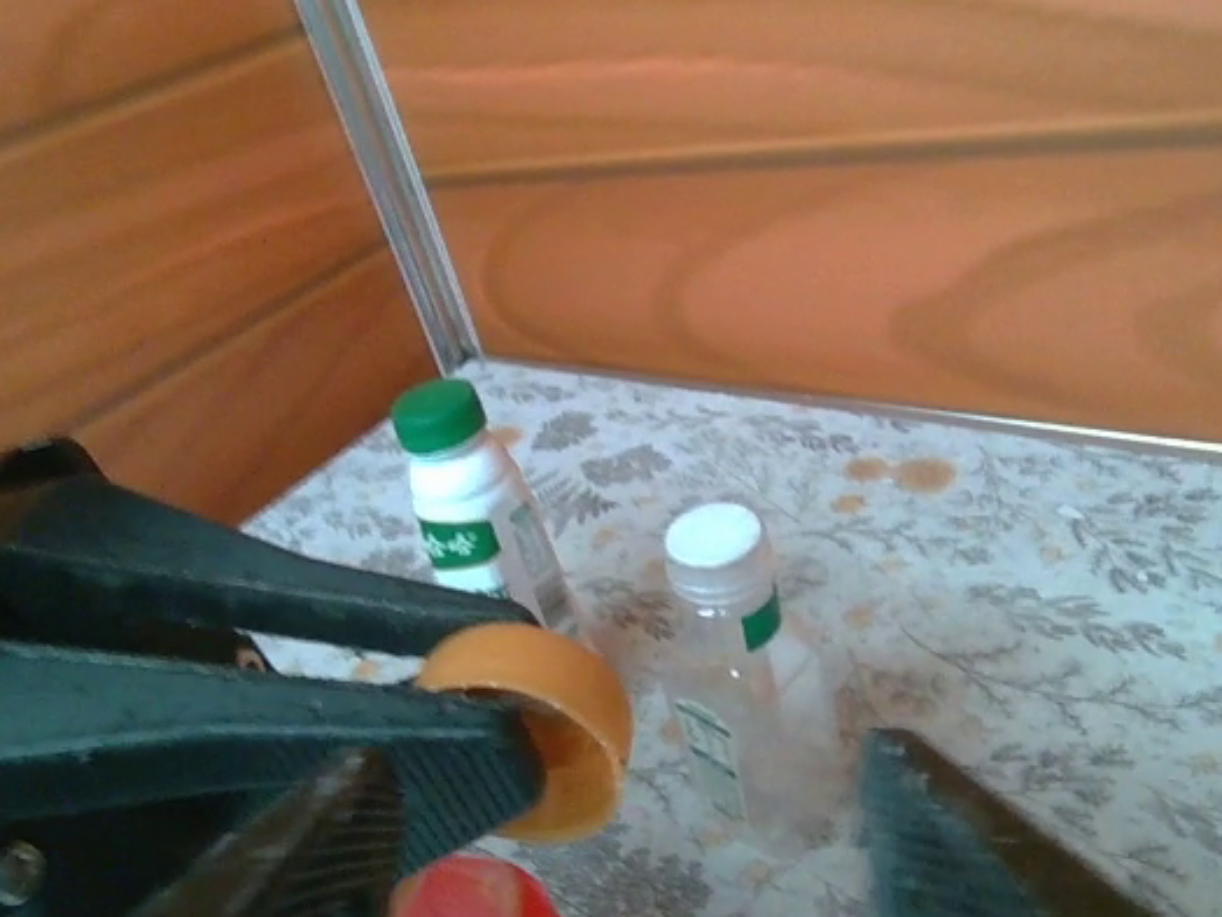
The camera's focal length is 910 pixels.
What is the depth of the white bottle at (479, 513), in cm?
42.8
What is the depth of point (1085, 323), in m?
0.596
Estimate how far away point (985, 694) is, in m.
0.447
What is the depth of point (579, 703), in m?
0.108
